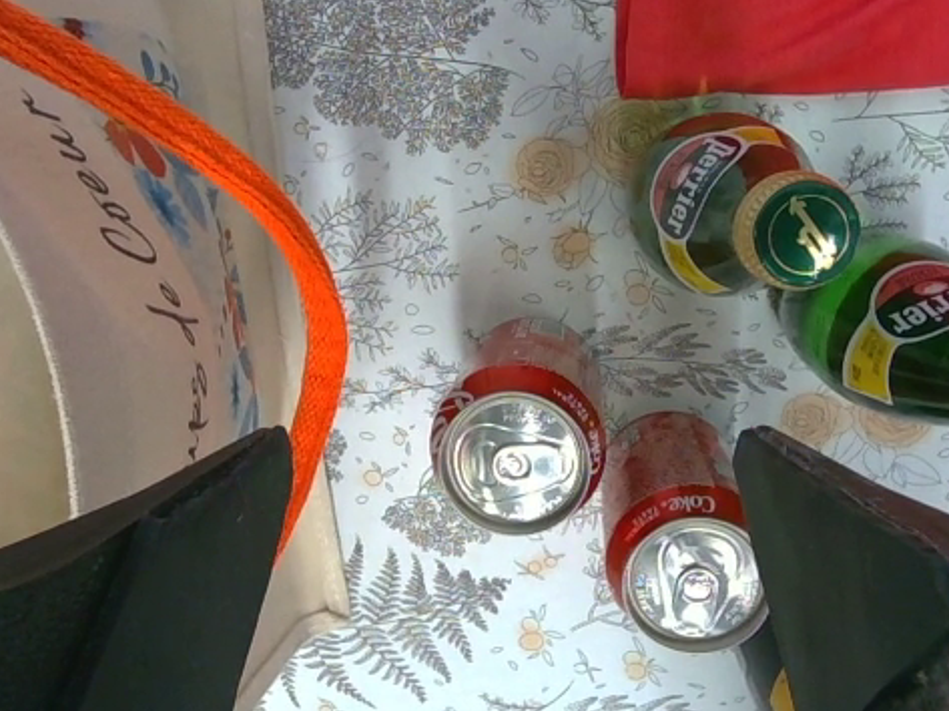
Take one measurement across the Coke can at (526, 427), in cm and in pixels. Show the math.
Real span ≈ 6.1 cm
Opposite edges: (458, 381), (599, 478)
Span in pixels = √((599 − 458)² + (478 − 381)²) = 171 px
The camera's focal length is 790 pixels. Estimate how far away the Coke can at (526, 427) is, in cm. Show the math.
Depth = focal length × real span / span in pixels = 790 × 6.1 / 171 = 28.2 cm
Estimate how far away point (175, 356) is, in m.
0.209
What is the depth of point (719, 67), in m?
0.339
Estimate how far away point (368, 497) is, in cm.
40.9
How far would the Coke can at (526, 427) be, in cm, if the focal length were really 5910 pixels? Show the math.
Depth = focal length × real span / span in pixels = 5910 × 6.1 / 171 = 210.8 cm
